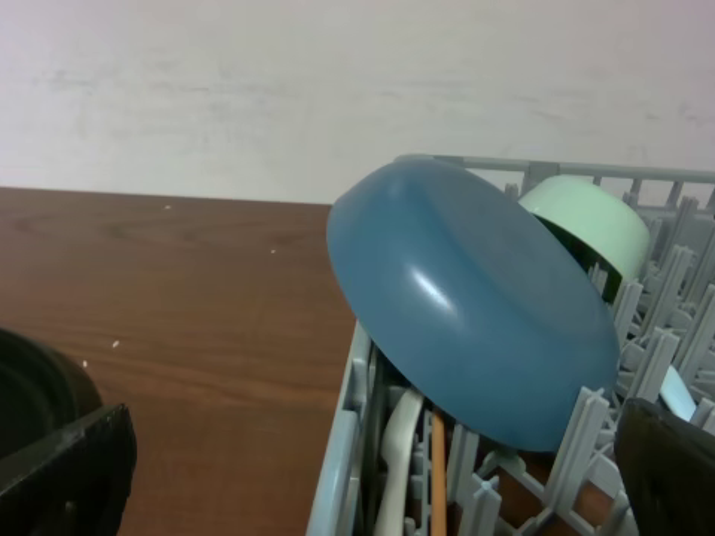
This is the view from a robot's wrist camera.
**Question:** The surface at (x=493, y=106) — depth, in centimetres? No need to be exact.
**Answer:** About 54 centimetres.

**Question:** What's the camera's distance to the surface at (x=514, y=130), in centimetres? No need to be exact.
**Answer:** 55 centimetres, roughly.

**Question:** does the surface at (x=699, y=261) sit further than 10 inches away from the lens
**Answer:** Yes

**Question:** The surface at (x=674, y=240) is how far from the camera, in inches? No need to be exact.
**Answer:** It's roughly 17 inches from the lens.

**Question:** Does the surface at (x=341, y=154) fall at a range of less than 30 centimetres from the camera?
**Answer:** No

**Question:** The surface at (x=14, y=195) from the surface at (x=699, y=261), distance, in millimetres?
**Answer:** 784 millimetres

